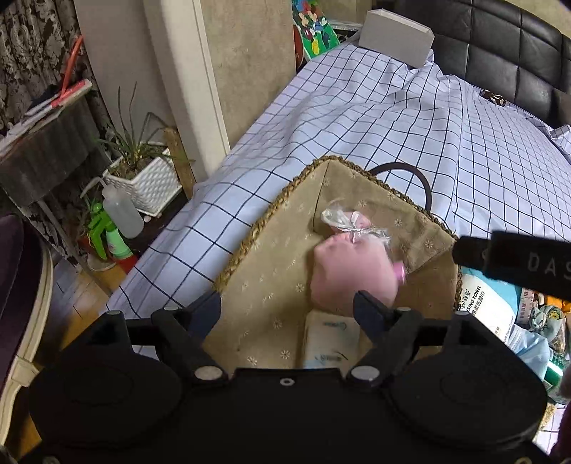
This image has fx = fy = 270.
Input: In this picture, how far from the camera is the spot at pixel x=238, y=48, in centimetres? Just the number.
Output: 44.0
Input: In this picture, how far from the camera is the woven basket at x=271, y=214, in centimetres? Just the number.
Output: 21.1
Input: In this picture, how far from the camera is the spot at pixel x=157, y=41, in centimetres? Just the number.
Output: 30.6
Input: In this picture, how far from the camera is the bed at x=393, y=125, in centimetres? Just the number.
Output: 44.6
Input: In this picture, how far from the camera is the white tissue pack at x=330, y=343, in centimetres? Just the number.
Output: 23.0
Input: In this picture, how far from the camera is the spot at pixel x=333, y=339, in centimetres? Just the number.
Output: 23.2
